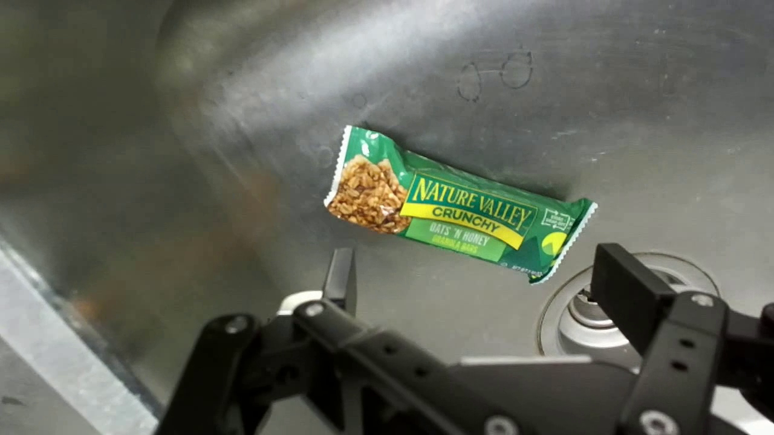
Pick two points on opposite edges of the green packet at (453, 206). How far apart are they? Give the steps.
Physical span ≈ 13.2 cm
Edges: (335, 169), (571, 244)
Apparent span = √((571 − 335)² + (244 − 169)²) = 248 px
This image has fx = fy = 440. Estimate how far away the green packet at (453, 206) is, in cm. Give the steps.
Depth = focal length × physical span ÷ apparent span = 440 × 13.2 ÷ 248 = 23.4 cm
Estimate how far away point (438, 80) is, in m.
0.217
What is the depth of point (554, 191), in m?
0.244
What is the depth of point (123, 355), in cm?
13.9
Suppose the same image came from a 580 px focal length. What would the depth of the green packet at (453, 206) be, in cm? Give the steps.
Depth = focal length × physical span ÷ apparent span = 580 × 13.2 ÷ 248 = 30.9 cm
